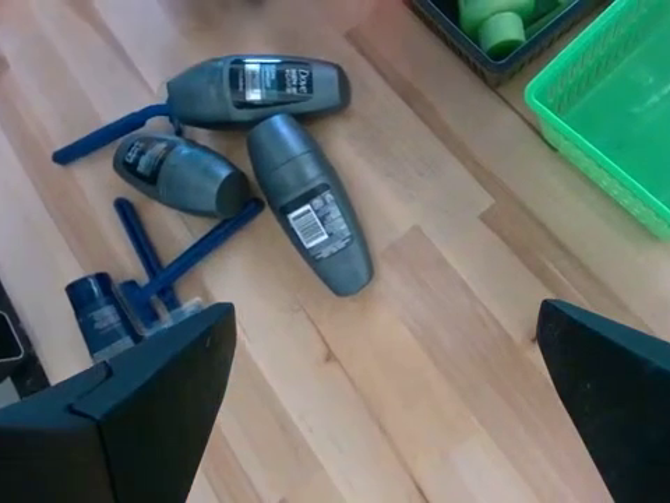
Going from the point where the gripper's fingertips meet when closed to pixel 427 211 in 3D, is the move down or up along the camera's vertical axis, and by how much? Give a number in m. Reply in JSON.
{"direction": "up", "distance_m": 0.042}

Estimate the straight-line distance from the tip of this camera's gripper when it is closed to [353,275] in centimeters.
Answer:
15.4

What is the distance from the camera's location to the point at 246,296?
0.30 m

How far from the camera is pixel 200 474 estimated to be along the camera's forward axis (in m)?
0.29

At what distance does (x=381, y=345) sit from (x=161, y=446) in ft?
0.67

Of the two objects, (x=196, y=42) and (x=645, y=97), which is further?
(x=196, y=42)

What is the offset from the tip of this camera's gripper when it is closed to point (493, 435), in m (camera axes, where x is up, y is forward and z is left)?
(-0.082, 0.136, -0.072)

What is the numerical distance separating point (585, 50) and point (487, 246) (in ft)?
0.36

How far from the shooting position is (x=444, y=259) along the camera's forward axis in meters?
0.27

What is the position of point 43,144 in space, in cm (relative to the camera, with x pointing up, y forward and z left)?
(8.5, 36.9, 23.2)

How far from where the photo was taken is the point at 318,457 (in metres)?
0.27

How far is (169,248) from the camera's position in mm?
321

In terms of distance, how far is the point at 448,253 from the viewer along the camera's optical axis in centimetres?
26.6

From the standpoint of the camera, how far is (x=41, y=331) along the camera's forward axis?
34.2 cm

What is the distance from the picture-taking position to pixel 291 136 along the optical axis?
0.863 feet

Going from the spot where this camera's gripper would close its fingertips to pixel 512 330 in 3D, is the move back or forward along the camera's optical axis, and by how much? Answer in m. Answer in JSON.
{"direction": "forward", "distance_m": 0.141}

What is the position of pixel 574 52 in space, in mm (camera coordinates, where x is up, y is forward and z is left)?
(94, 209, -113)

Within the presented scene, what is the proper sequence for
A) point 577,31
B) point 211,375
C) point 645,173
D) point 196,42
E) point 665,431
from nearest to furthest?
point 665,431, point 211,375, point 645,173, point 577,31, point 196,42

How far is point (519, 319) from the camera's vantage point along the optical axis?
250 mm

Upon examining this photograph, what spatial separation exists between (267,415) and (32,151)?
28.4cm

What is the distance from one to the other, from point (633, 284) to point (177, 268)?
0.27 meters

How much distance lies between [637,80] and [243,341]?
0.922ft

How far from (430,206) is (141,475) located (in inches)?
9.07

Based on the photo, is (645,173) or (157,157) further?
(157,157)

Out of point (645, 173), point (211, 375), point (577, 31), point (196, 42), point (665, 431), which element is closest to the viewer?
point (665, 431)

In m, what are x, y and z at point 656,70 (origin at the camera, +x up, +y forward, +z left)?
(0.102, 0.246, -0.181)
